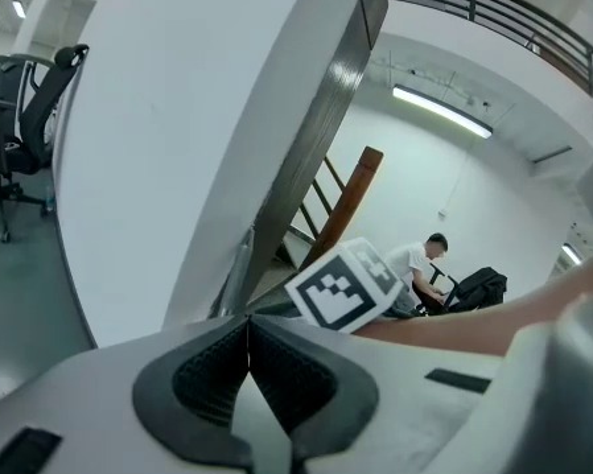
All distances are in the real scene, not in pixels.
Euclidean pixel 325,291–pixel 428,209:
2.89 m
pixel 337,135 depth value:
2.73 m
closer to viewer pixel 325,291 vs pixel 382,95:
pixel 325,291
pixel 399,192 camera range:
2.58 m
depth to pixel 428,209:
2.48 m
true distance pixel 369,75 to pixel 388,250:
2.40 m
